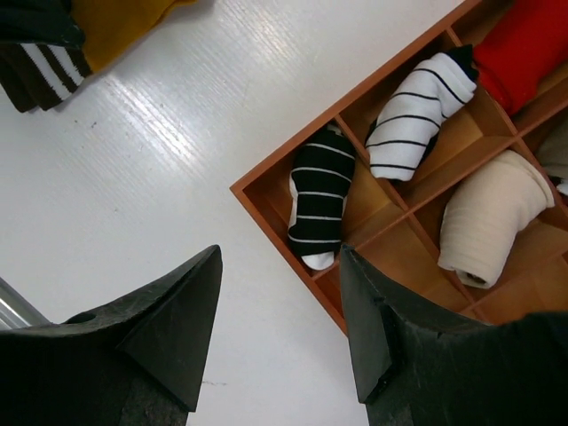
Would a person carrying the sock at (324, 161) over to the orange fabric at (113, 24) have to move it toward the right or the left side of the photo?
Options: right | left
left

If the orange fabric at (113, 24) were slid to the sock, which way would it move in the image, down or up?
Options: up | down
down

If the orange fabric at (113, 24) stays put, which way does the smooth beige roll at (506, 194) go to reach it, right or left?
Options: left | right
left

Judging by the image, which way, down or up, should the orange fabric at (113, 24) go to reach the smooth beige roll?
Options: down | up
down

